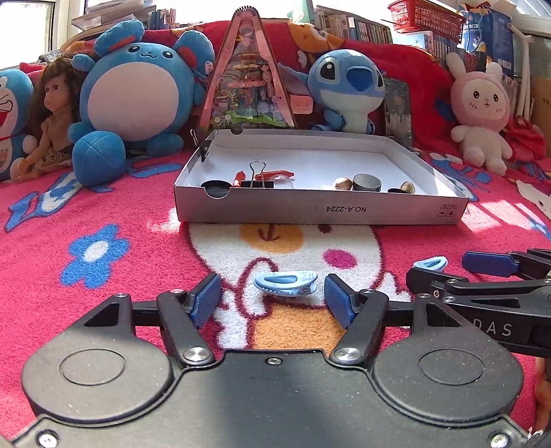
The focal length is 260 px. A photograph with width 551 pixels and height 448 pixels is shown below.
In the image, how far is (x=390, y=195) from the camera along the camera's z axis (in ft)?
0.707

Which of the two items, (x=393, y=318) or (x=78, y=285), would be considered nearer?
(x=393, y=318)

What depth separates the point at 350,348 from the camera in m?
0.061

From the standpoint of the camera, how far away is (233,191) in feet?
0.674

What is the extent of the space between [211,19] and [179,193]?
2.160 ft

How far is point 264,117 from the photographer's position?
1.343 feet

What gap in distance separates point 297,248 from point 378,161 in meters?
0.268

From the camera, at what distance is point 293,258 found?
190mm

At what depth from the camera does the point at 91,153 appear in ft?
0.831

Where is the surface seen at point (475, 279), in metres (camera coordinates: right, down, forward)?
(0.178, 0.056, 0.170)

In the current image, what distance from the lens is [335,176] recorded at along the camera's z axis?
12.68 inches

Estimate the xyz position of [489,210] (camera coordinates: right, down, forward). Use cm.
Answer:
(31.5, -0.9, 27.5)

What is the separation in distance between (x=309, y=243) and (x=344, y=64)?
328 millimetres

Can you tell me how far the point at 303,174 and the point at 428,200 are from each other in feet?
0.520

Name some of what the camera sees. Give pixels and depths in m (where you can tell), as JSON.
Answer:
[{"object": "white box", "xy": [320, 210], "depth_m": 0.220}, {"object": "pink blanket", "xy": [46, 304]}]

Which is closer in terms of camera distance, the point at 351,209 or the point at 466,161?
the point at 351,209

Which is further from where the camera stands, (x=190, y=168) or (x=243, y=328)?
(x=190, y=168)

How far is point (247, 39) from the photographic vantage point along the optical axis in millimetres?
338
